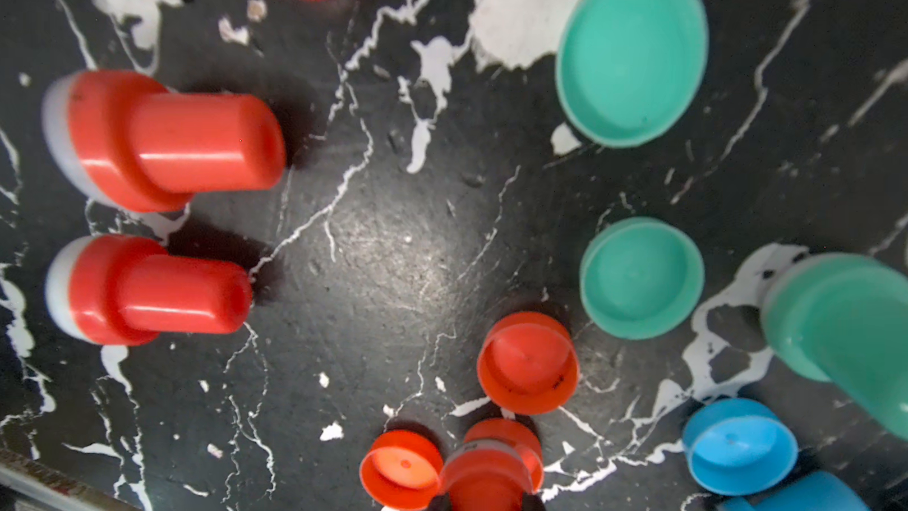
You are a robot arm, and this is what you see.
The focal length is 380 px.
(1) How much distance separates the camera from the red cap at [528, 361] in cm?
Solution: 10.3 centimetres
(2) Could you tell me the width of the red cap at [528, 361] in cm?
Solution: 2.7 centimetres
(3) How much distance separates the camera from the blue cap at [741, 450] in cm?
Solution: 10.7 centimetres
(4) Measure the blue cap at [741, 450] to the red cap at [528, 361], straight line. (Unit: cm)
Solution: 6.6 centimetres
